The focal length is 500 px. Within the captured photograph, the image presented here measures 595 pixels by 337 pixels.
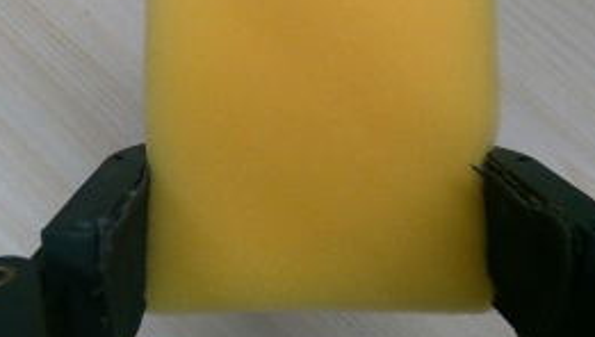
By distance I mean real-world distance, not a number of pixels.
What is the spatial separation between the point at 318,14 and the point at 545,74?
180mm

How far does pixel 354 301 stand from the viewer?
0.093 meters

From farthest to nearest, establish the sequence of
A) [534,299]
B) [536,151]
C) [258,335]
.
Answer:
1. [536,151]
2. [258,335]
3. [534,299]

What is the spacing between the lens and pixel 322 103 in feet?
0.302

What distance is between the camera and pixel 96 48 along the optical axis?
0.661 feet

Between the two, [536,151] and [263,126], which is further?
[536,151]

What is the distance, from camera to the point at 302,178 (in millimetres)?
92

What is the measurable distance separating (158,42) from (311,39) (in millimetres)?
29

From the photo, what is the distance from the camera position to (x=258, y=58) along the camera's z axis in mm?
92

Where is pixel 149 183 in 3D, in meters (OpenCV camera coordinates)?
(-0.026, 0.003, 0.087)

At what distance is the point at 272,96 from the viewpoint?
3.61 inches

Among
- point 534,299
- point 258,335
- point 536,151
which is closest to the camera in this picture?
point 534,299

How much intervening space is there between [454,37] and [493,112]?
0.016 m

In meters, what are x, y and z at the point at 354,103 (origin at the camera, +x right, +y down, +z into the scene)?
(0.010, -0.012, 0.092)

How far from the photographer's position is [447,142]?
9.3cm

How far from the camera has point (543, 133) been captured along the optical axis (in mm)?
226

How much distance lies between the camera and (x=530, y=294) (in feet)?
0.258

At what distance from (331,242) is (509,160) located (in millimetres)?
36

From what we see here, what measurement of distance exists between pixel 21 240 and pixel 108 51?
8.3 cm

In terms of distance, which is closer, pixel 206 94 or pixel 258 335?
pixel 206 94

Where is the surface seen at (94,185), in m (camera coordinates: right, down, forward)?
(-0.033, 0.003, 0.080)

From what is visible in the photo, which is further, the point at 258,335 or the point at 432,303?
the point at 258,335

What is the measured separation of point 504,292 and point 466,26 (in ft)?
0.160
